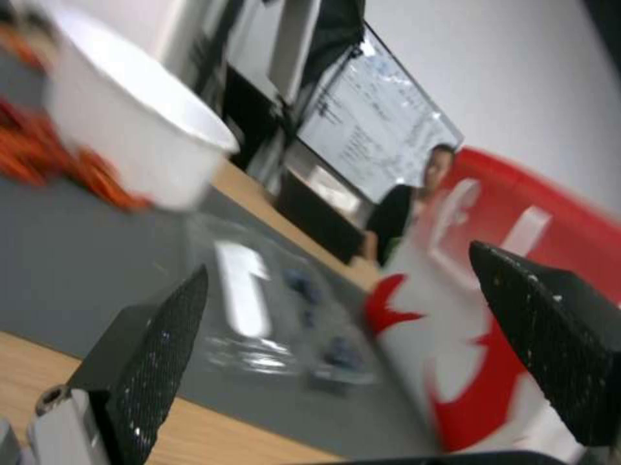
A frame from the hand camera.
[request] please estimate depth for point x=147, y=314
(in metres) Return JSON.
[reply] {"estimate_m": 0.087}
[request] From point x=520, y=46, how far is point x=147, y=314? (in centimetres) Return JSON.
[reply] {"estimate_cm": 372.2}
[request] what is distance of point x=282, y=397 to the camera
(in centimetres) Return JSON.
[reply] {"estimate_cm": 29.3}
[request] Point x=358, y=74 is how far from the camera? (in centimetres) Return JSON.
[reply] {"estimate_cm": 259.8}
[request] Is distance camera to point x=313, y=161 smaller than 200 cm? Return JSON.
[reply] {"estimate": false}
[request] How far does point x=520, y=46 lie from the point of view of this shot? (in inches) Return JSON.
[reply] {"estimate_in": 114.8}
